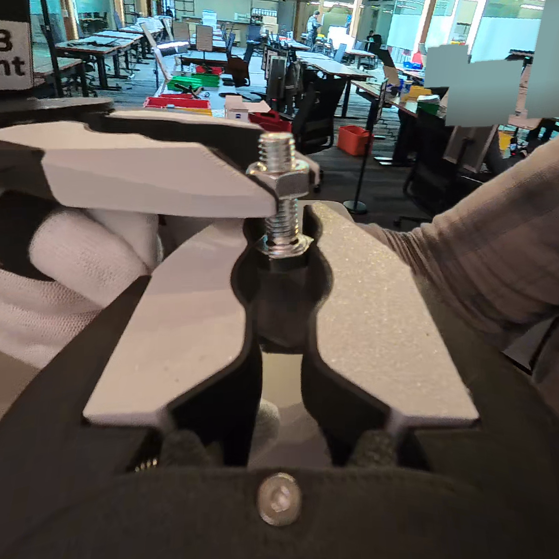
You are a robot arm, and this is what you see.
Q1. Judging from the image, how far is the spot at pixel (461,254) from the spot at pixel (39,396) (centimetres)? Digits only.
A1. 31.1

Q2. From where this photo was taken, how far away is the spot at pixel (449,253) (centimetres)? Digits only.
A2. 31.4

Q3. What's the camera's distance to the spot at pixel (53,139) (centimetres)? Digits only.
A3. 10.6

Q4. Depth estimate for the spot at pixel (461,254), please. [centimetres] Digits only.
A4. 30.8

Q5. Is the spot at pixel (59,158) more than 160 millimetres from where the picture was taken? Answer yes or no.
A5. no

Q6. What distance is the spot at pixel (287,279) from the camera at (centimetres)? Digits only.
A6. 25.6

